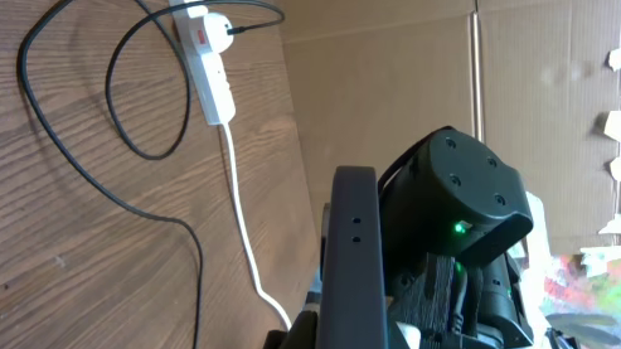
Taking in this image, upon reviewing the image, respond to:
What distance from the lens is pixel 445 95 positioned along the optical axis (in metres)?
0.937

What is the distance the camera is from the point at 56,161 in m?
0.363

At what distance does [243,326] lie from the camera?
662 mm

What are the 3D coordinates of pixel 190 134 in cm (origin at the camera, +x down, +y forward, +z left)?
(-5.5, 57.0, 16.3)

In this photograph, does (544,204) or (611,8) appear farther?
(544,204)

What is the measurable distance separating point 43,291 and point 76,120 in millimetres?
154

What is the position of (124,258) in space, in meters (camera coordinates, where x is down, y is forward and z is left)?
(0.087, 0.426, 0.191)

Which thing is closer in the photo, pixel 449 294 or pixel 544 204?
pixel 449 294

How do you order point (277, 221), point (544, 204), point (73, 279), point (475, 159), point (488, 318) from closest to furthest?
point (475, 159), point (488, 318), point (73, 279), point (277, 221), point (544, 204)

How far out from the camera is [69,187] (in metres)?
0.372

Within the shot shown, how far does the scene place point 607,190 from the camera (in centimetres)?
91.7

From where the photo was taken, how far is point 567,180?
3.056 feet

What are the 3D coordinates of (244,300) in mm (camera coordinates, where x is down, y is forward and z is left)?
(208, 676, 107)

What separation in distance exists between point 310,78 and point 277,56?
0.319ft

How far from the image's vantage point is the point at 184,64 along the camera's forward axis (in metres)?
0.572

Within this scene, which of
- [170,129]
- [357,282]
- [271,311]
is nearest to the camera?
[357,282]

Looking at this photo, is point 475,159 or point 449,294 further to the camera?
point 475,159

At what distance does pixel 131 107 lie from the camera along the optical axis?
1.515ft

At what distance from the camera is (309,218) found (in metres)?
1.071

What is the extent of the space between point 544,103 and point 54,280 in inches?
37.42

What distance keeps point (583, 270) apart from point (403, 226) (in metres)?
1.030

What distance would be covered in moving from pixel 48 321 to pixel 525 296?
37.2cm
